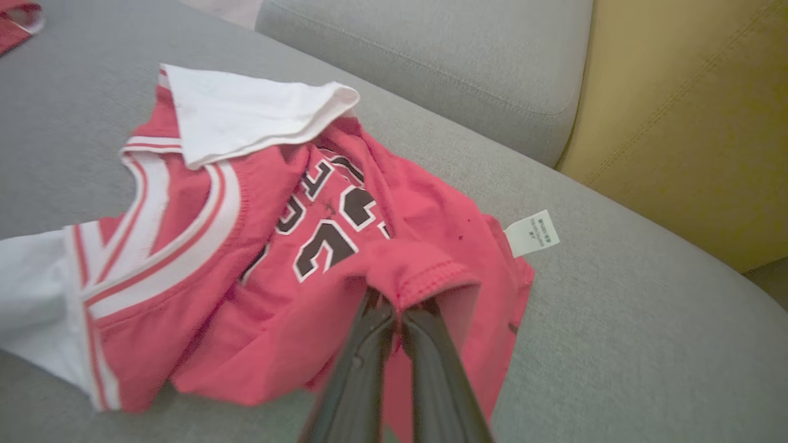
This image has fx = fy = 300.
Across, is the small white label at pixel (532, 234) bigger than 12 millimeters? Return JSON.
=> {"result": true}
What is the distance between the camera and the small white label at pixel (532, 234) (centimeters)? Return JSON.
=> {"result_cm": 20.5}
